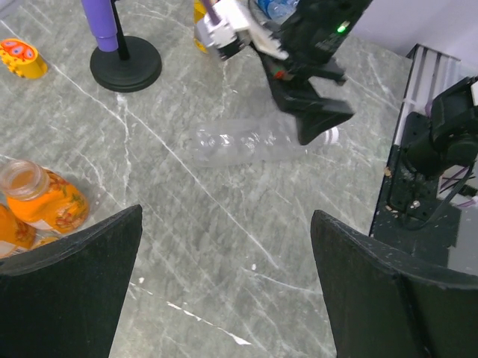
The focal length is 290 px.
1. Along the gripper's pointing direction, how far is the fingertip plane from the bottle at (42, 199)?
9 cm.
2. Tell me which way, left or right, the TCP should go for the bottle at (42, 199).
Left.
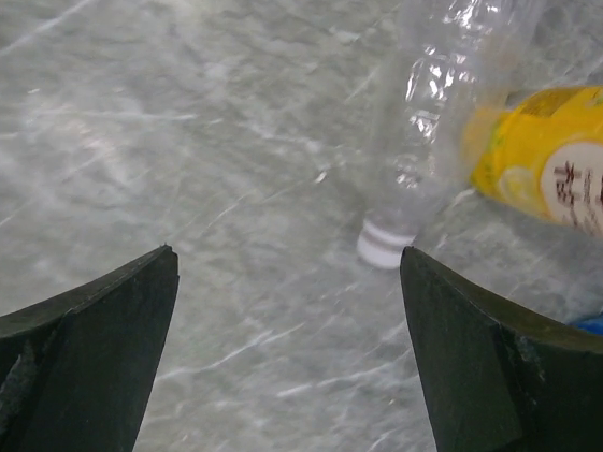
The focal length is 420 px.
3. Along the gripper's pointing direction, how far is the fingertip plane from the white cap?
5 cm.
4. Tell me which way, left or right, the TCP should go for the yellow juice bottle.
Right.
